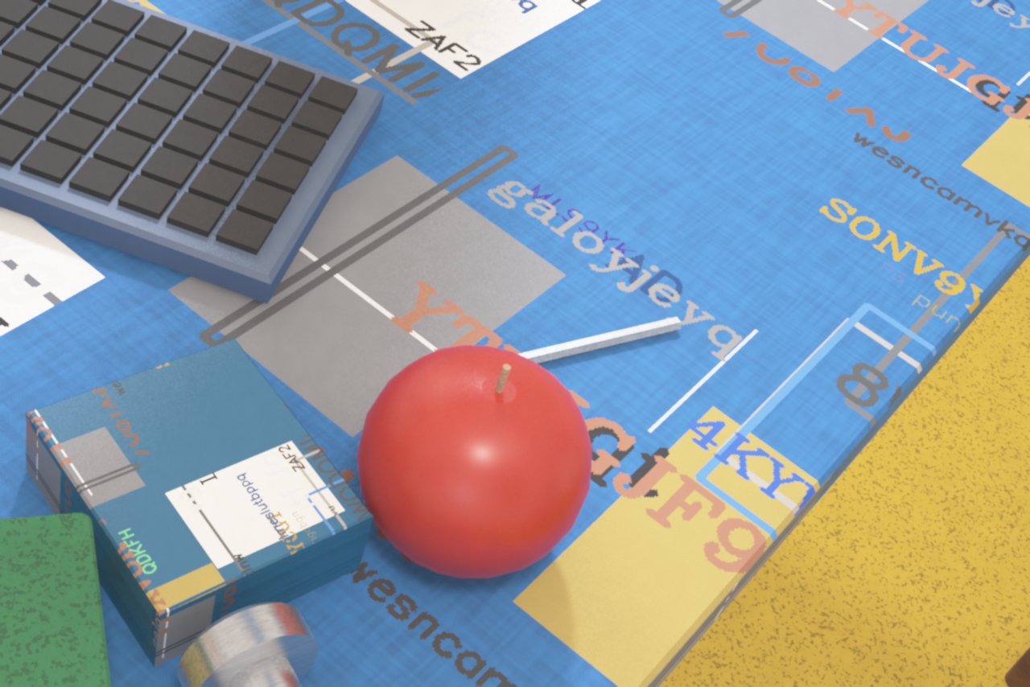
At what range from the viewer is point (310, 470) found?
1.477 ft

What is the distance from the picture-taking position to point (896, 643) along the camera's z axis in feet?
5.173

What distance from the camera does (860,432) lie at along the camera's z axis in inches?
22.13

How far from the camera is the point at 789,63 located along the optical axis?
734 mm

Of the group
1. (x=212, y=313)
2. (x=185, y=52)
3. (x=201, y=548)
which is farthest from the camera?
(x=185, y=52)

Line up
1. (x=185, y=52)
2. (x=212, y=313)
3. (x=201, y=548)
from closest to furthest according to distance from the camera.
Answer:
1. (x=201, y=548)
2. (x=212, y=313)
3. (x=185, y=52)

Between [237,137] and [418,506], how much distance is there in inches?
8.15

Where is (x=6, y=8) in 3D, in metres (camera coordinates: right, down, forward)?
(-0.205, -0.135, 0.590)

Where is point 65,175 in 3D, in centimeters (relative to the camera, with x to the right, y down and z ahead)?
(-16.4, -6.1, 53.3)

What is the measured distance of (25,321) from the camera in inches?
19.78

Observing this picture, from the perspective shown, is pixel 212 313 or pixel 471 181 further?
pixel 471 181

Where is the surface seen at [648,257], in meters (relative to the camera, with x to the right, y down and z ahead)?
(0.055, -0.036, 0.604)

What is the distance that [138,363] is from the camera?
0.501 metres

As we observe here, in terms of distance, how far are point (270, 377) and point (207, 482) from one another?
0.259ft

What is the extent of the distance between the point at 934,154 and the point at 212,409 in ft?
1.330

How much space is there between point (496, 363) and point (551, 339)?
0.112 meters

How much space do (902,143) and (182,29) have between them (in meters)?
0.343

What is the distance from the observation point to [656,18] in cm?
73.5

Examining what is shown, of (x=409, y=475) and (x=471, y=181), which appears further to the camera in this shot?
(x=471, y=181)

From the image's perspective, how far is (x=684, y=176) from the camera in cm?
64.8

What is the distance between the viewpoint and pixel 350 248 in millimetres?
565

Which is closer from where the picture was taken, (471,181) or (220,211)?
(220,211)

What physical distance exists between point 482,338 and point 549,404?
4.37 inches
